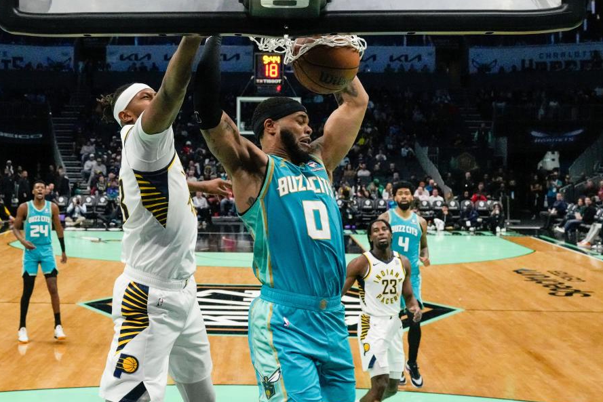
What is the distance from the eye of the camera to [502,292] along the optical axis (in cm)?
1125

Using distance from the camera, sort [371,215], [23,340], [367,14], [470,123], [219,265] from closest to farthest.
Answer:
[367,14] < [23,340] < [219,265] < [371,215] < [470,123]

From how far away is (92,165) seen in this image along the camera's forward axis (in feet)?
81.0

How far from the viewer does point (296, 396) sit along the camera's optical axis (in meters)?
3.03

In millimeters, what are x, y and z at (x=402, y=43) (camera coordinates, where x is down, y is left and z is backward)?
(-7090, -4553, -32157)

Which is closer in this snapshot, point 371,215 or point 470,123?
point 371,215

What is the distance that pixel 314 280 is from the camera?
3256mm

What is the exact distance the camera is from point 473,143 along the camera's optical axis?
2867 centimetres

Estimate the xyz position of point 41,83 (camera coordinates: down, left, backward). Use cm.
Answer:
(-514, 1132, -3100)

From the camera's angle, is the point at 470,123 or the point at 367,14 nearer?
the point at 367,14

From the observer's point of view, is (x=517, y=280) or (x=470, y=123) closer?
(x=517, y=280)

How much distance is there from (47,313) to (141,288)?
611cm

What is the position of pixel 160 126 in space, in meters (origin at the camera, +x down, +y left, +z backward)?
(-0.34, 0.64, -3.22)

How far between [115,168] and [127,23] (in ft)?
72.6

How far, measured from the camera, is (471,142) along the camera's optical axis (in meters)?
28.8

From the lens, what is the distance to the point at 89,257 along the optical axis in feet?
46.6

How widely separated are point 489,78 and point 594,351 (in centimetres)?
2561

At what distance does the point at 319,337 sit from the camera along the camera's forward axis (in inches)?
126

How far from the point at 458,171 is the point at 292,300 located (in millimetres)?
23983

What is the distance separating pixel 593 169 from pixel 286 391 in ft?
83.9

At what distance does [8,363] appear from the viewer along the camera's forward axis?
6.96 m

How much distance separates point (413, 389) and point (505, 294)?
511 centimetres

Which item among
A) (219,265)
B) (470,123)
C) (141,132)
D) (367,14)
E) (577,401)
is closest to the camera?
(367,14)
